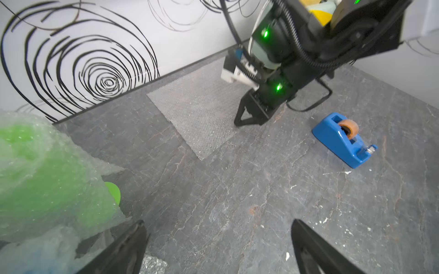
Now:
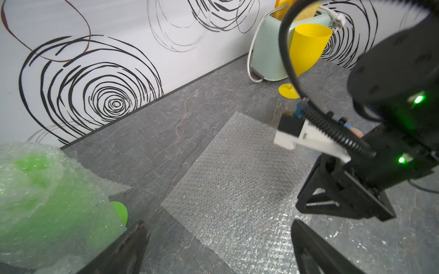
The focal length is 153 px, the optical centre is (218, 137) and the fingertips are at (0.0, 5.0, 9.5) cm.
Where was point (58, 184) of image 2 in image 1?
[47, 156]
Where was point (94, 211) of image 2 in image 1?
[85, 188]
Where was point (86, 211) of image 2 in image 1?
[77, 188]
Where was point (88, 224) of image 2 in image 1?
[79, 201]
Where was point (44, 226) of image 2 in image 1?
[32, 199]
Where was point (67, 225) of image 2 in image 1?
[57, 200]
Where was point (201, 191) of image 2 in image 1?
[196, 174]
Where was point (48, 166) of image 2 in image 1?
[35, 138]
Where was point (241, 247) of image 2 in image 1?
[233, 230]
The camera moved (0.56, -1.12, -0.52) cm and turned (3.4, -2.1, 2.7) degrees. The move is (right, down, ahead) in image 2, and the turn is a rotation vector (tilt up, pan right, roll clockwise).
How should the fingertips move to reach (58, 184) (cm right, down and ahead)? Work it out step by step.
In image 1: (47, 156)
Lens distortion: small, but non-square pixels can throw off triangulation
Depth ≈ 15.6 cm
Right of the camera ≈ -16.3 cm
Down from the camera ≈ 4.5 cm
Offset = (right, down, depth) − fingertips = (-16.3, 4.5, 15.6) − (0.0, 5.0, 9.5) = (-16.3, -0.5, 6.1) cm
Between the fingers? no
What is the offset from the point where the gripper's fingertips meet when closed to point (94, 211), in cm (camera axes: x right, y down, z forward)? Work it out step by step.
In image 1: (85, 188)
Lens distortion: small
With the camera's turn undone = (85, 188) rotated by (-3.4, 2.1, -2.7) degrees = (94, 203)
Parallax in y = 203 − 211 = -8 px, too small to triangulate
Depth ≈ 19.3 cm
Right of the camera ≈ -15.6 cm
Down from the camera ≈ 8.7 cm
Offset = (right, down, depth) − fingertips = (-15.6, 8.7, 19.3) − (0.0, 5.0, 9.5) = (-15.6, 3.7, 9.8) cm
Between the fingers? no
